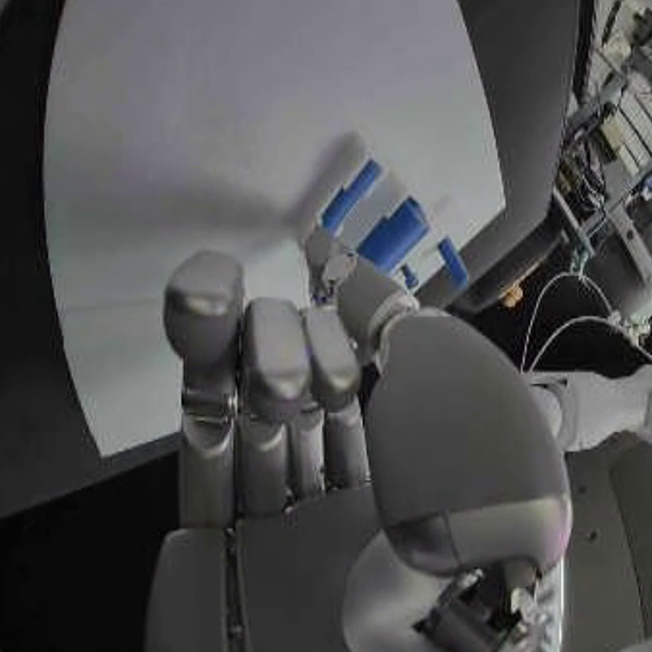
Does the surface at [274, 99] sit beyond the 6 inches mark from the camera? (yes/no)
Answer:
No.
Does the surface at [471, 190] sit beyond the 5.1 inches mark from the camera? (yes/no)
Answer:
Yes.
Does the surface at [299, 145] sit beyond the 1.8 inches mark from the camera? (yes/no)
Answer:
Yes.
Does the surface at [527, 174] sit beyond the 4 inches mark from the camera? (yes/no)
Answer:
Yes.
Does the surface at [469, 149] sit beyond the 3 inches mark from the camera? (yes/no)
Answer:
Yes.
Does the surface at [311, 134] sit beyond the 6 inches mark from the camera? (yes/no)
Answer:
No.
